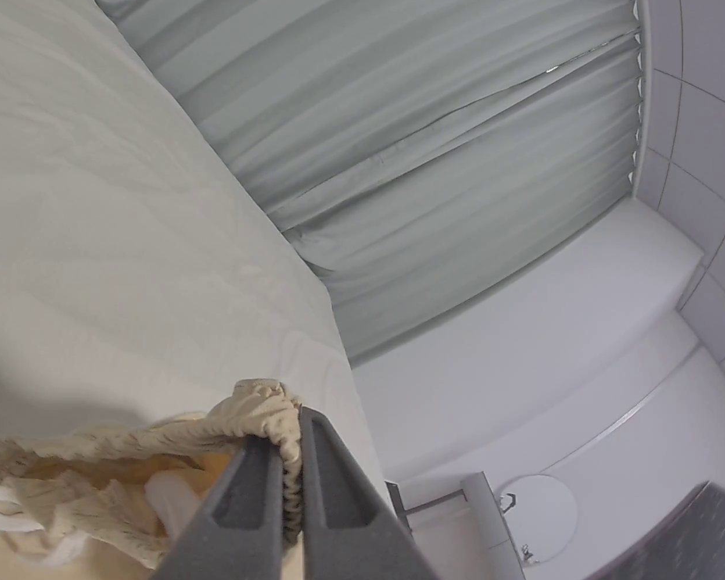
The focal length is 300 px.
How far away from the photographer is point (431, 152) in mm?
1278

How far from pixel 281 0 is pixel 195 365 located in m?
1.118

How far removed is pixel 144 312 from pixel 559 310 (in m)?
2.389

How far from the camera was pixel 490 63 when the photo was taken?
3.630ft

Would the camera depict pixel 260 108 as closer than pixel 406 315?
Yes

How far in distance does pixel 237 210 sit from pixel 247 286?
34.0cm

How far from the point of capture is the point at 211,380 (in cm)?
41.8

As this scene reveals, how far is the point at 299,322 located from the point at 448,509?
1.934m

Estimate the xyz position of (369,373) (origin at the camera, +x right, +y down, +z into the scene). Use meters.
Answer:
(0.064, 0.602, 2.197)

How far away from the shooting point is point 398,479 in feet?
6.987

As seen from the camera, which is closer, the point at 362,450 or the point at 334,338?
the point at 362,450

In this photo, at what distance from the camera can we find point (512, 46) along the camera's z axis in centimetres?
106.9

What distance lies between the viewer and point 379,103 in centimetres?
109.5

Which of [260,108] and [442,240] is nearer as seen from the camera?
[260,108]

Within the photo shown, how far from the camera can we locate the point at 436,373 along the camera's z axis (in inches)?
81.94

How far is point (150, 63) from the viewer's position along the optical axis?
0.681 m

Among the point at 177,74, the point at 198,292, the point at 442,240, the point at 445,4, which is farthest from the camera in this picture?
the point at 442,240

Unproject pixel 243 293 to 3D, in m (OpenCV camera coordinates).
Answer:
(-0.279, 0.011, 0.673)

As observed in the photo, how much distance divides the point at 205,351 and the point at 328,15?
1.132 metres

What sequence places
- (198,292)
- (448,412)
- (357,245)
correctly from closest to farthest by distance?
(198,292)
(357,245)
(448,412)

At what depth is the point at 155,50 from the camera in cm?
66.6

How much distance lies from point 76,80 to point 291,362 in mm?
812

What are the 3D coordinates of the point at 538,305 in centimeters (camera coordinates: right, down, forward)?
(125.1, 12.7, 207.6)
